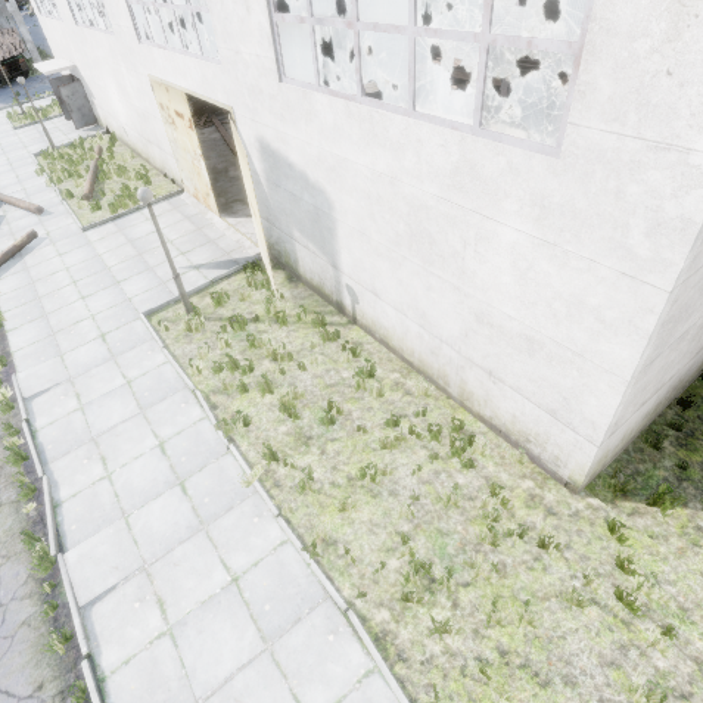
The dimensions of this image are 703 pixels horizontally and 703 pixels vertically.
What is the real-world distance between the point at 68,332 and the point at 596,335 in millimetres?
11357

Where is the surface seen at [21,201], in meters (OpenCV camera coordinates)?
(-12.49, -5.67, 16.33)

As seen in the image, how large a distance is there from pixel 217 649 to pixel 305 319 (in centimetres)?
657

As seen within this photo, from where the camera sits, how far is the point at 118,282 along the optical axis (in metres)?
12.6

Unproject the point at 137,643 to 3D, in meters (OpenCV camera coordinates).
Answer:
(-2.93, 3.95, 6.55)

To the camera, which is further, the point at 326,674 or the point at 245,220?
the point at 245,220

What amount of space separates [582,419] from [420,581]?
10.3 ft

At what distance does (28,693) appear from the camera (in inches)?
244

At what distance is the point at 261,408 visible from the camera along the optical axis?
9.22 meters

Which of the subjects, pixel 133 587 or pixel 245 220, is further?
pixel 245 220

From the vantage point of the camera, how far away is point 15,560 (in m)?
7.38

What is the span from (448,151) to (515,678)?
6.51 meters

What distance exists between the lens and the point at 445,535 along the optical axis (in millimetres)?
7391

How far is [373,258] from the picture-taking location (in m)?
8.77

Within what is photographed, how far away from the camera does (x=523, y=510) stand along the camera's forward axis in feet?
25.0

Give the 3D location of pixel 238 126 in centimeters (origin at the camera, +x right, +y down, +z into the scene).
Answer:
(-266, -529, 1042)

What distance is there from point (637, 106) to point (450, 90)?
1594 cm

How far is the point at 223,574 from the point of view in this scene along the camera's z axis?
23.4 ft

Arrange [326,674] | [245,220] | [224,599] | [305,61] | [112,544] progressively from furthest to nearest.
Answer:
[305,61] > [245,220] > [112,544] > [224,599] > [326,674]

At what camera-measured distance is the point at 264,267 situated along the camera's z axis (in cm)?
1262

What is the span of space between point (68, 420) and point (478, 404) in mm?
8000

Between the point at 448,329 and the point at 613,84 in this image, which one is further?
the point at 448,329

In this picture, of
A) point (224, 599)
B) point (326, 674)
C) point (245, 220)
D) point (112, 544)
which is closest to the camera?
point (326, 674)
